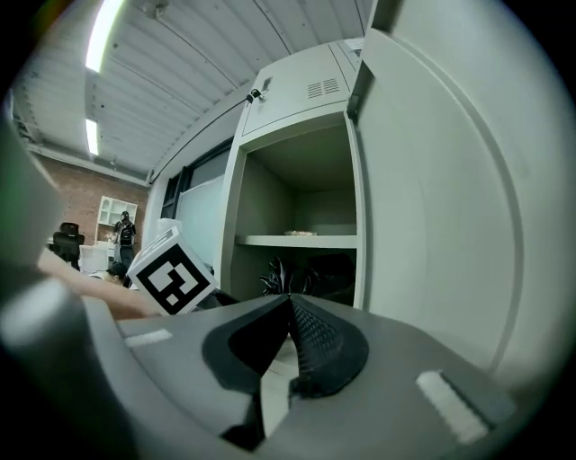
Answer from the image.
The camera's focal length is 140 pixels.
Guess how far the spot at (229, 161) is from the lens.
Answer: 0.291 m
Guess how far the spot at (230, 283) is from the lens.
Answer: 0.263 m
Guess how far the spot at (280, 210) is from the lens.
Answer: 0.511 m
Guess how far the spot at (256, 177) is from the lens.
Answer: 0.373 m
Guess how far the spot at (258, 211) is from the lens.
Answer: 0.394 m
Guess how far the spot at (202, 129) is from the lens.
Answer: 1.504 m
